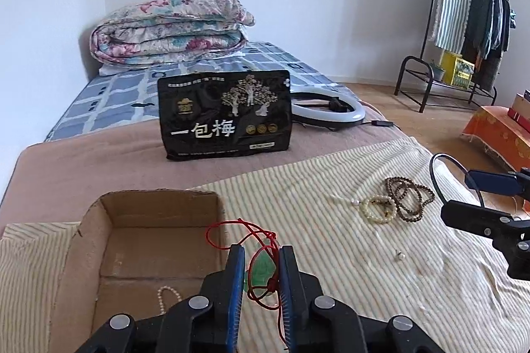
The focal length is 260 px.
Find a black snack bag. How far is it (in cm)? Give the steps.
Position in the image: (211, 113)
Edges: (159, 118), (291, 109)
Apparent size = √((291 − 159)² + (118 − 109)²) = 132 px
True size ≈ 23.0 cm
Distance = focal length × true size / apparent size = 260 × 23.0 / 132 = 45.3 cm
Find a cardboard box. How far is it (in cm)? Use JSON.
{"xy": [136, 241], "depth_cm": 30.1}
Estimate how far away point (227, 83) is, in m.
0.409
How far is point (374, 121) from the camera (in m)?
0.608
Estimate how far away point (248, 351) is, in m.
0.221
